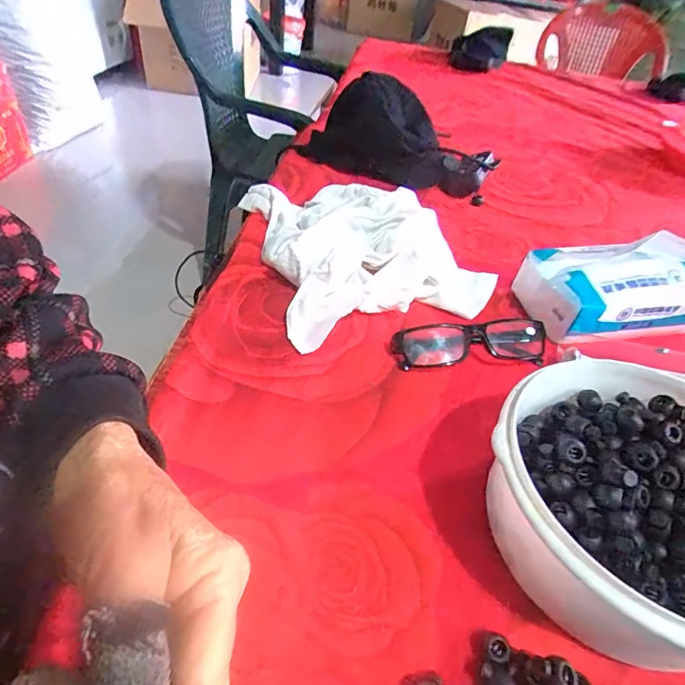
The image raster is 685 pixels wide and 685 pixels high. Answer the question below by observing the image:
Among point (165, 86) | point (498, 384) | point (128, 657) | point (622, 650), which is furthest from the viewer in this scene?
point (165, 86)

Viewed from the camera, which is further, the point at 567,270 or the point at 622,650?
the point at 567,270

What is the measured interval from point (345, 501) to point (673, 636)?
0.170 meters

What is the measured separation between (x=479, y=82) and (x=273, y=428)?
1326mm

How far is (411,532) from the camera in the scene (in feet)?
0.908

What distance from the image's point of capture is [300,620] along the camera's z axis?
237 millimetres

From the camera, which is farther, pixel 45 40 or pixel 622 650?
pixel 45 40

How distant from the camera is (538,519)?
213 mm

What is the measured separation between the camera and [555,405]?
307 mm

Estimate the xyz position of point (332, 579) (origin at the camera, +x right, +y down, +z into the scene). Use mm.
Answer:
(-5, 133, 255)

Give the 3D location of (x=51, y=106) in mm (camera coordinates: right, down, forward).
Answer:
(-1036, -841, 1619)

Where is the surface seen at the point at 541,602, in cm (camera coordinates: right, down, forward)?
(10.6, 13.8, 24.1)

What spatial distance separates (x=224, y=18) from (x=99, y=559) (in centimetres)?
119.9

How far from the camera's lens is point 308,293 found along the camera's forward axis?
1.292 ft

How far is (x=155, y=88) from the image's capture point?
2156 millimetres

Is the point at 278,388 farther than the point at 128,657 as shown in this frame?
Yes

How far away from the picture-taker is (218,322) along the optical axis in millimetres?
391

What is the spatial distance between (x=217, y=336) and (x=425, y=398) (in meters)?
0.178

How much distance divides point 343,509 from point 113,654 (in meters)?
0.159

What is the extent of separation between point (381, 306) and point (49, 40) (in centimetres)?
186.5

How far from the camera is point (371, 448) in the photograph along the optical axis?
12.71 inches

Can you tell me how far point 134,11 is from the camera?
2.111m

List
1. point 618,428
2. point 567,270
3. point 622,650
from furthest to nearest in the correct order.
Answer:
point 567,270, point 618,428, point 622,650
